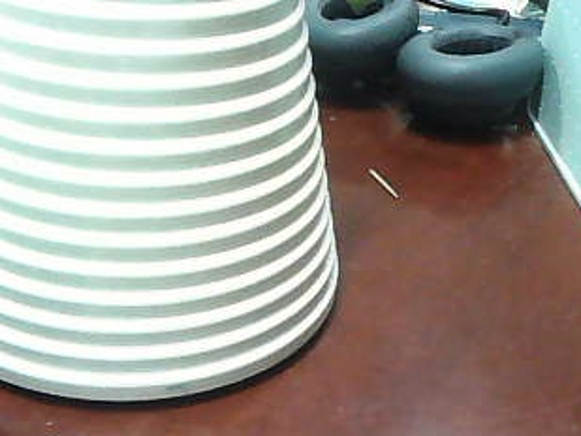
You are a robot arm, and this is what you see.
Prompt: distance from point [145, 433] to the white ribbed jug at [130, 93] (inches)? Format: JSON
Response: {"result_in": 4.5}

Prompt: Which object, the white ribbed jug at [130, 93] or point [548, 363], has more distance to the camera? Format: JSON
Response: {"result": "point [548, 363]"}

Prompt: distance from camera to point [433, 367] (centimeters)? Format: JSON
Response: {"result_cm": 32.2}

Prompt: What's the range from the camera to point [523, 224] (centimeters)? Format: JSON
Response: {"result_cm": 41.5}

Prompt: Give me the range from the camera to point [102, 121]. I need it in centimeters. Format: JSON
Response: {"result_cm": 26.0}

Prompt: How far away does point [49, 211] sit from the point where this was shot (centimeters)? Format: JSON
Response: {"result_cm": 27.0}

